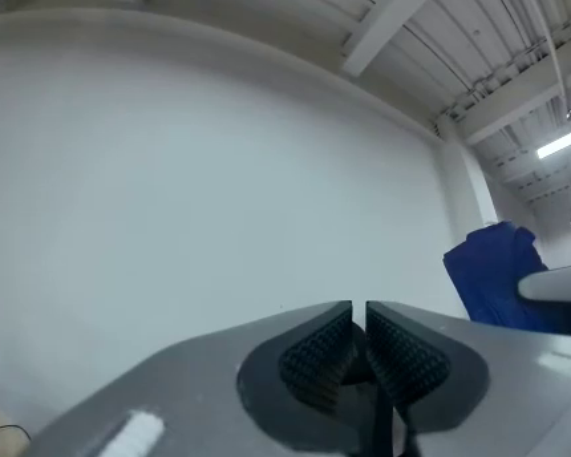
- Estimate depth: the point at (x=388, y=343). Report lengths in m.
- about 0.08 m
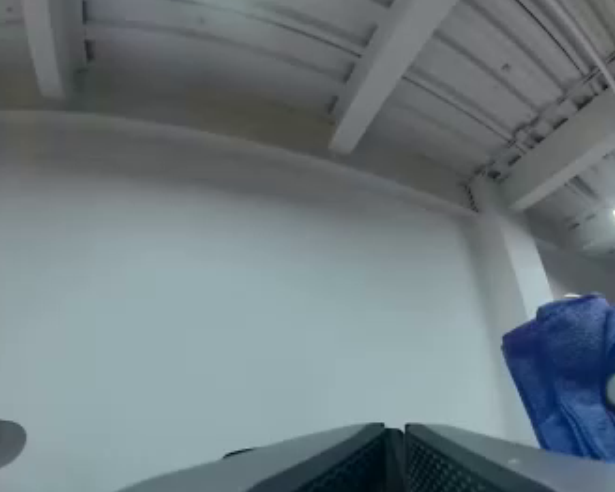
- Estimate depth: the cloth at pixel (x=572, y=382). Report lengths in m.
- about 0.11 m
